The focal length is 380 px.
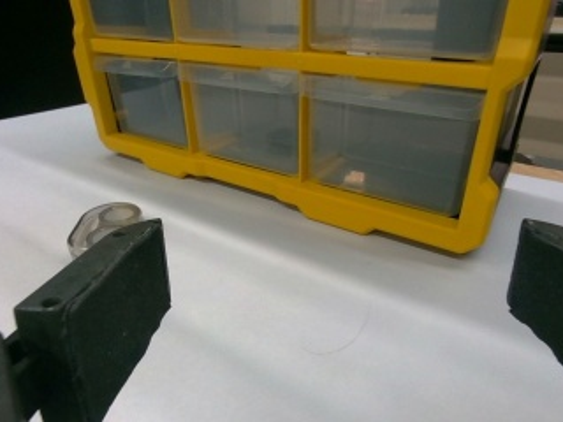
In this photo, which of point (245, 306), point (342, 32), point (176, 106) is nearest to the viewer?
point (245, 306)

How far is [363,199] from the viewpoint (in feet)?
0.88

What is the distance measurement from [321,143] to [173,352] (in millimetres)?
170

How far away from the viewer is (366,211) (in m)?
0.26

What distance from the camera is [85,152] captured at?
44.6 centimetres

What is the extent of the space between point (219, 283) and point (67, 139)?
374mm

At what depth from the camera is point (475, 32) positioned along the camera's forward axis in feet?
0.63

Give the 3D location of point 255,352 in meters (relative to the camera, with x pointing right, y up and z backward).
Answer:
(-0.012, -0.068, -0.183)

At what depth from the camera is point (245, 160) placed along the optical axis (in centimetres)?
33.0

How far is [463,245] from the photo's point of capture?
23.0 cm

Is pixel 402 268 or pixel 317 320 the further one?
pixel 402 268

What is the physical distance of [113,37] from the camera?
364mm

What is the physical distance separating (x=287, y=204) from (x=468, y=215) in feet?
0.47

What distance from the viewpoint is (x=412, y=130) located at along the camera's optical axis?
0.769ft

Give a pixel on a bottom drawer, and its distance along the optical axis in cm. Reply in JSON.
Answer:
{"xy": [356, 178], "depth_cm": 27.3}

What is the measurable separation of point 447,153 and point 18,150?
1.540ft

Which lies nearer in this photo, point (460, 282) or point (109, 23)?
point (460, 282)

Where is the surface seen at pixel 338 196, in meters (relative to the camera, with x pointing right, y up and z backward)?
(0.042, 0.011, -0.274)
